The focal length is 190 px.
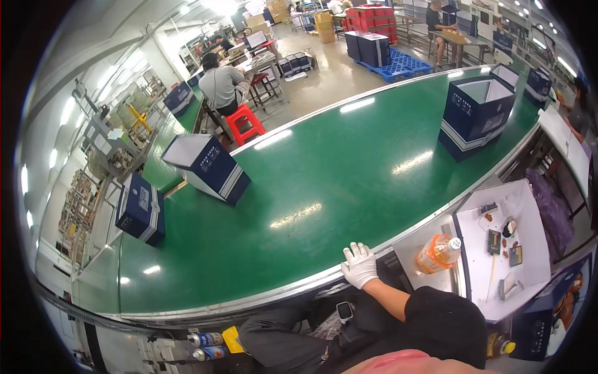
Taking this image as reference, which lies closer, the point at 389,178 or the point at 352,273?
the point at 352,273

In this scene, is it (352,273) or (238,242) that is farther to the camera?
(238,242)

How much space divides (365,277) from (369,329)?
168mm

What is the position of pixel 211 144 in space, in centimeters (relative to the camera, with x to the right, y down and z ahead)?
(-39.0, -16.4, 65.4)

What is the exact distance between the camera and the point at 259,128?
2151mm

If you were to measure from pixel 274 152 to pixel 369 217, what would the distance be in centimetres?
58.2

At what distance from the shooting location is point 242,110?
1.913m

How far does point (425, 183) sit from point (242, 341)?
900mm

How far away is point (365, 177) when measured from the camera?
74.0 cm

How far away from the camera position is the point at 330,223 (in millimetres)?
695

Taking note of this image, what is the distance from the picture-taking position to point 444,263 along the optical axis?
1.224ft

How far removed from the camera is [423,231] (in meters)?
0.548

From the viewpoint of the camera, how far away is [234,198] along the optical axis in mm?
844

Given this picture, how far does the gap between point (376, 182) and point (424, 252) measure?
1.156ft

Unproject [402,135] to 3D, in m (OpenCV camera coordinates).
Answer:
(0.424, -0.238, 0.811)

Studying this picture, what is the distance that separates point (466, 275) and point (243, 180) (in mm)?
987

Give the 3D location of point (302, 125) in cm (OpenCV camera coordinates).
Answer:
(-5.5, -34.0, 103.1)

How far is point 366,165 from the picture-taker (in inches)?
30.23

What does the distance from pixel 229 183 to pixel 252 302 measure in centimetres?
50.3

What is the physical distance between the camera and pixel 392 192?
693 millimetres
